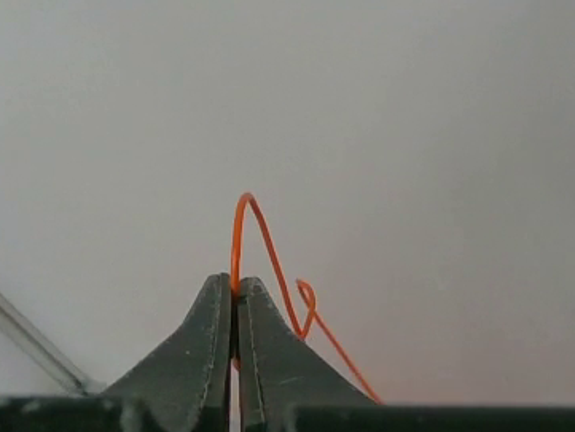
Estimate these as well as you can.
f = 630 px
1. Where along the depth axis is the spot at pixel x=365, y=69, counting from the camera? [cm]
The spot at pixel x=365, y=69 sits about 28.1 cm away.
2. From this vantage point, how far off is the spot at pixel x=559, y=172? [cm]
Around 27.1 cm.
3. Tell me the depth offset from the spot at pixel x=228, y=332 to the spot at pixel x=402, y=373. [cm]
About 35.0 cm further away.
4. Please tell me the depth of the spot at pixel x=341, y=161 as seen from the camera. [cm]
It's 32.9 cm away.
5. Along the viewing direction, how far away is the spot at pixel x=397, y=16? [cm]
The spot at pixel x=397, y=16 sits about 25.9 cm away.
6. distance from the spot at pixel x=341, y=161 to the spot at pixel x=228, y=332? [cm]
Estimated: 23.2 cm.
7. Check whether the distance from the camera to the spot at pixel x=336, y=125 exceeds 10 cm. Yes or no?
yes
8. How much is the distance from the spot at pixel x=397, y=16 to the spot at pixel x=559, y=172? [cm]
Straight line: 9.5 cm.
